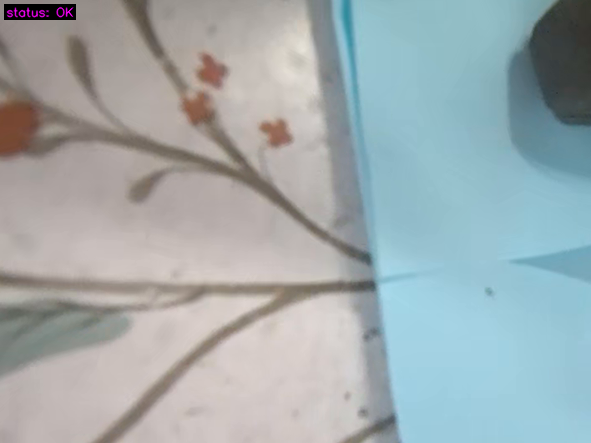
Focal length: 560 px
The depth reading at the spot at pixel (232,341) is 3.0 inches.
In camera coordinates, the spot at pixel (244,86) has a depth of 3.1 inches.
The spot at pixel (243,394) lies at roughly 3.0 inches from the camera.
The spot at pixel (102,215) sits 2.9 inches from the camera.
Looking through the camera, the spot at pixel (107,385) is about 2.9 inches away.
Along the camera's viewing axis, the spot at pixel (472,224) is 3.3 inches out.
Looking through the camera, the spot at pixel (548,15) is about 3.4 inches away.
